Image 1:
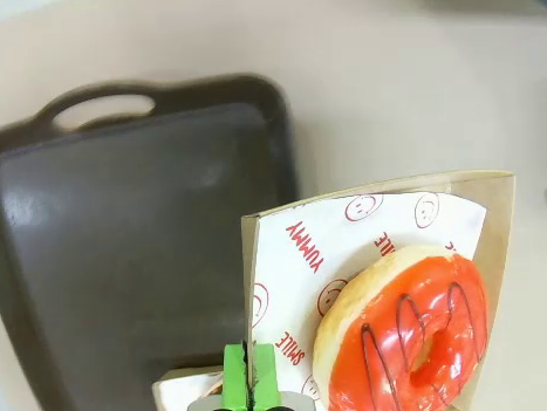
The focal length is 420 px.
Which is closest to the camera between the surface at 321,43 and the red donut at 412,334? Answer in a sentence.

It looks like the red donut at 412,334 is nearer.

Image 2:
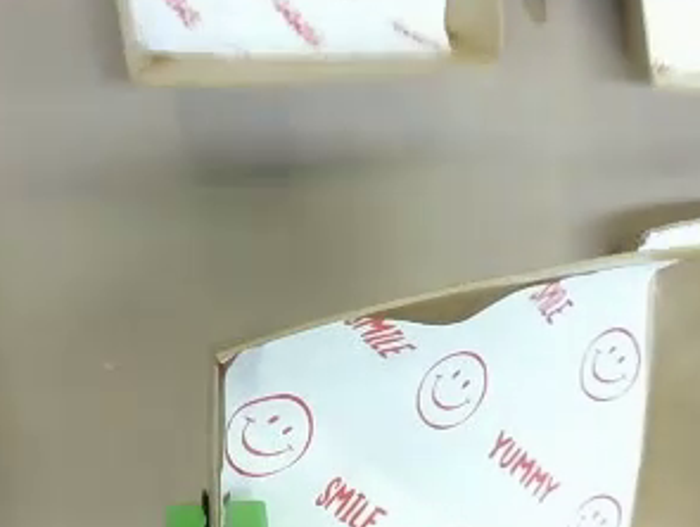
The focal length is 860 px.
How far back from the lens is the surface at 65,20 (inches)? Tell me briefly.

11.4 inches from the camera.

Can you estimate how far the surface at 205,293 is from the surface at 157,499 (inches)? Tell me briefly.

Somewhere around 3.5 inches.

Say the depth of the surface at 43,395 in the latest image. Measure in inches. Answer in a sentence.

The camera is 12.4 inches from the surface at 43,395 in the latest image.

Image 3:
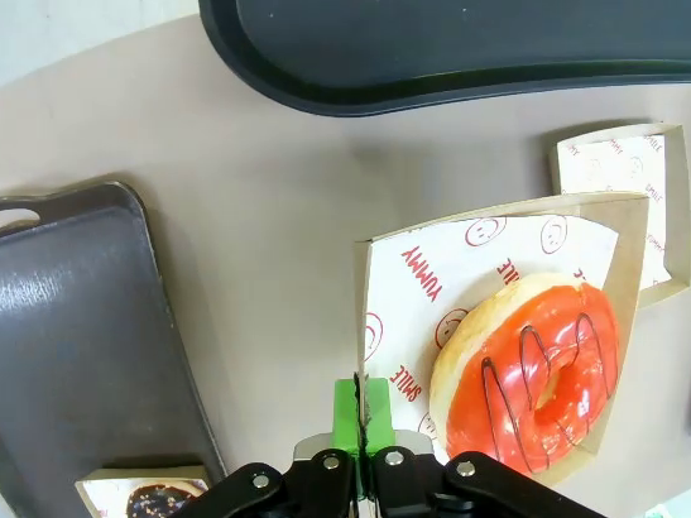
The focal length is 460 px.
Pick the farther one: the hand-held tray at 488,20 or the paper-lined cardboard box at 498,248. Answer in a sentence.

The hand-held tray lies farther out.

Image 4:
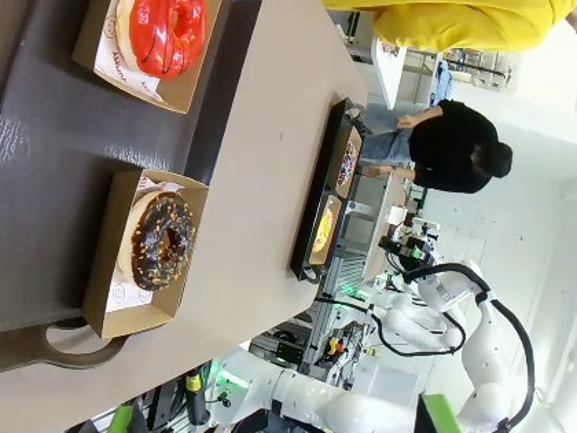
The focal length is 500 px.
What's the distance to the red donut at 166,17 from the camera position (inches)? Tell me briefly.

13.7 inches or so.

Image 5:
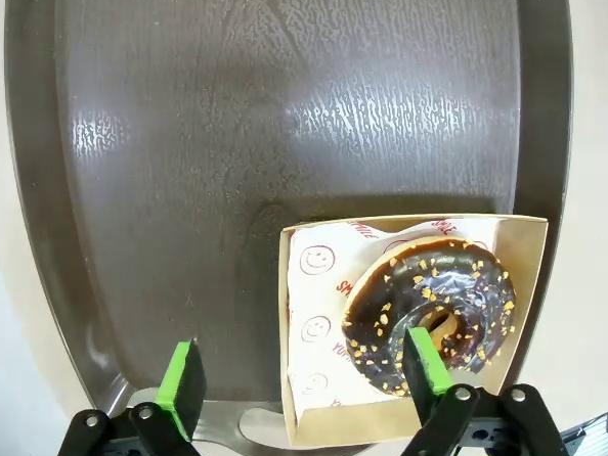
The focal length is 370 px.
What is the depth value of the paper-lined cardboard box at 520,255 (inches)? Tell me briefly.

Roughly 6.7 inches.

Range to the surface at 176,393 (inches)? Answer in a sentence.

I'd say 3.7 inches.

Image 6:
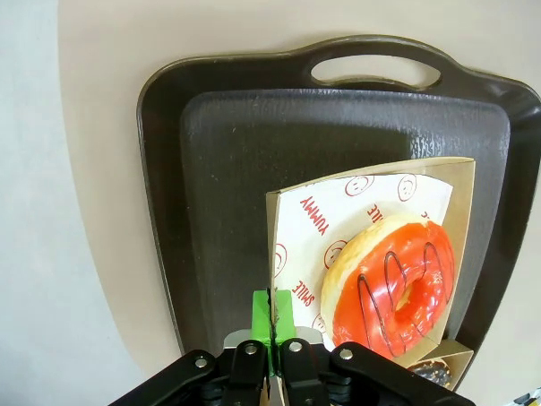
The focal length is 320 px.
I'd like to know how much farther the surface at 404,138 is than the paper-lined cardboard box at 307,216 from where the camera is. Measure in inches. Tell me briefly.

Estimated 2.6 inches.

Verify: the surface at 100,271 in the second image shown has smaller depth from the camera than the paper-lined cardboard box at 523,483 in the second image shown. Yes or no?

No

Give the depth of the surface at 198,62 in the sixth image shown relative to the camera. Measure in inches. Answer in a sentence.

It's about 6.5 inches away.

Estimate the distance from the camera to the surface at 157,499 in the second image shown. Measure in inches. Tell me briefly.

13.2 inches from the camera.

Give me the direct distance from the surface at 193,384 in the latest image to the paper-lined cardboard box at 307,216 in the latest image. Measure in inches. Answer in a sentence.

The distance is about 3.3 inches.

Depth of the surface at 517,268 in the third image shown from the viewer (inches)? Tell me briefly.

Around 5.9 inches.

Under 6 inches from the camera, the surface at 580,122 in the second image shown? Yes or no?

No

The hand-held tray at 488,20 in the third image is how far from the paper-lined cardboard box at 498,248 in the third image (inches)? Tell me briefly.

Best guess: 9.1 inches.

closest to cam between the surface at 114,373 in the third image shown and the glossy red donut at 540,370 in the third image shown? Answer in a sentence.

That would be the glossy red donut at 540,370 in the third image shown.

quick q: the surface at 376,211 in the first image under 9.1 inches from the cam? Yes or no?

Yes

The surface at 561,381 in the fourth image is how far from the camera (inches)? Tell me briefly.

About 145.5 inches.

